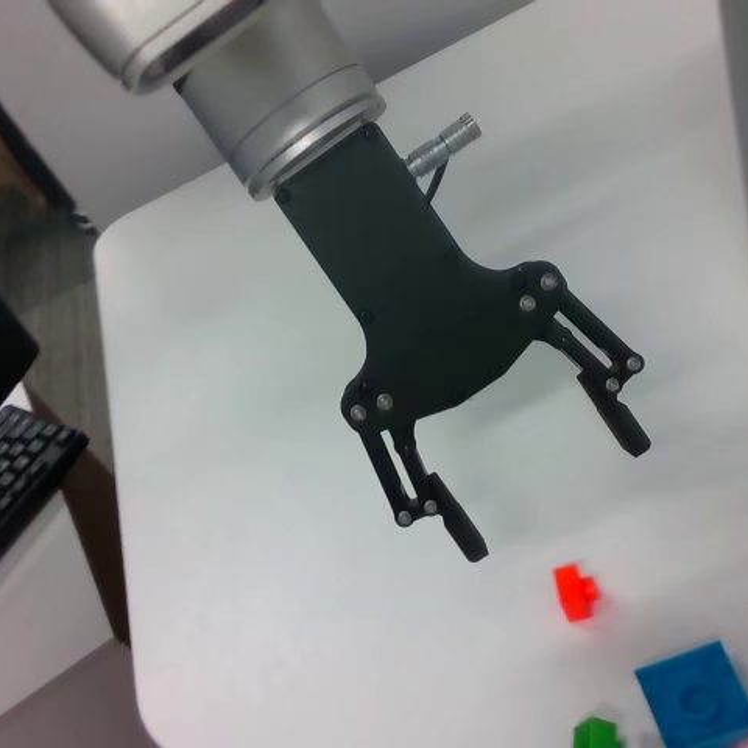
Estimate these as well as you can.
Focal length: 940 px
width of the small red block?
0.016 m
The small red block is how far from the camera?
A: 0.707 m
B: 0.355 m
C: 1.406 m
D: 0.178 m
B
